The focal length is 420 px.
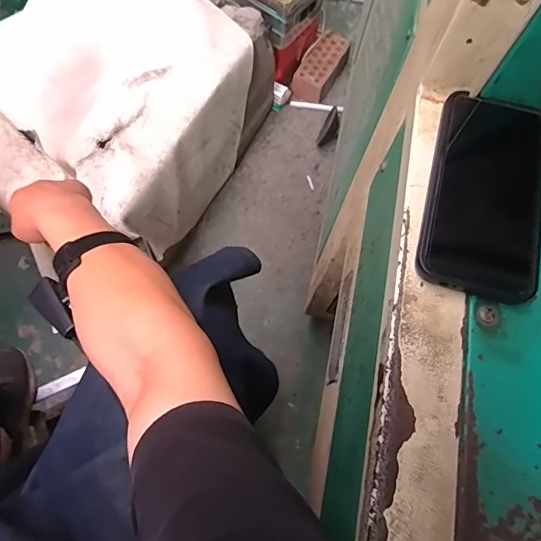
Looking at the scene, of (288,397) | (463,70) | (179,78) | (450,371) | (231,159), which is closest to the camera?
(450,371)

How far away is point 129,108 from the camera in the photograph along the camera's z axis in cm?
97.3

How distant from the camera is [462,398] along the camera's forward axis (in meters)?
0.27

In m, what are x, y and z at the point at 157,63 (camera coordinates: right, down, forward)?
(-0.280, -0.516, 1.049)

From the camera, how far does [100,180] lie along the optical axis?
0.91m

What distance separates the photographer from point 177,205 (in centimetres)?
109.2

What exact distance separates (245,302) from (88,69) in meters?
0.75

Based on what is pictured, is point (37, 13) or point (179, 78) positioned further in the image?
point (37, 13)

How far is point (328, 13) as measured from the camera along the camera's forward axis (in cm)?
160.3

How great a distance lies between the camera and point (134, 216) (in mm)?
959

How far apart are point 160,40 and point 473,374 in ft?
3.72

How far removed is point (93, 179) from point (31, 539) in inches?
27.58

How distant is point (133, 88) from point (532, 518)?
41.28 inches

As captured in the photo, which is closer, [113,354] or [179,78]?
[113,354]

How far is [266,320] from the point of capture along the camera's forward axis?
4.002 ft

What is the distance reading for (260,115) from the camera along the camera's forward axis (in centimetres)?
134.3

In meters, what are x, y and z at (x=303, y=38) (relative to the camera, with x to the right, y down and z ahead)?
(0.111, -0.766, 1.395)

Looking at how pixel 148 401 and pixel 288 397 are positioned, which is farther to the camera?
pixel 288 397

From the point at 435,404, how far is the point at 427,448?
0.089 feet

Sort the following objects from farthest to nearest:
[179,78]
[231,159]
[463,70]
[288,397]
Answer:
[231,159] > [288,397] > [179,78] > [463,70]

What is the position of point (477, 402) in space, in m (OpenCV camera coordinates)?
(0.133, 0.085, 0.271)

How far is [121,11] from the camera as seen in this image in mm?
1185

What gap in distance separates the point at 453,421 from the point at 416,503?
0.06 meters
